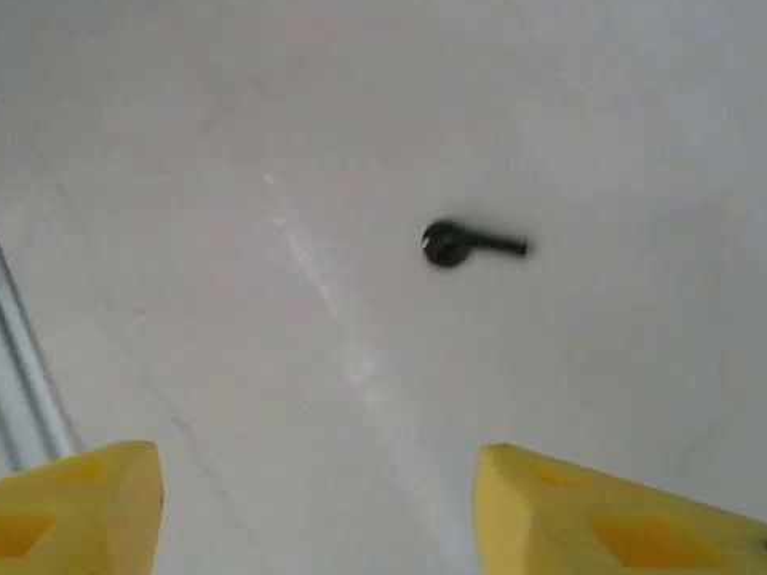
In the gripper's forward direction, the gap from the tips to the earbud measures 11 cm.
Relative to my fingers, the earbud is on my right.
